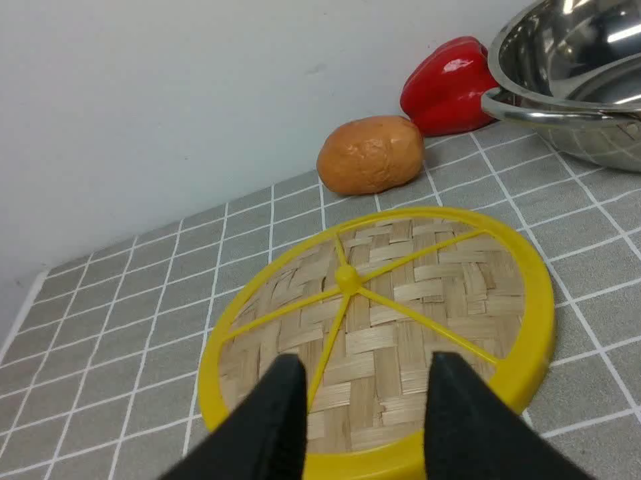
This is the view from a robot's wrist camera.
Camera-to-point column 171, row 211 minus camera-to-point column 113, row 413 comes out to 19.3 centimeters.
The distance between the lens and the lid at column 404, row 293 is 33.7 centimeters.
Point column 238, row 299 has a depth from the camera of 41.8 centimeters.
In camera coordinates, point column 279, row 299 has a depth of 38.4 centimeters.
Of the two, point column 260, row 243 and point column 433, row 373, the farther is point column 260, row 243.
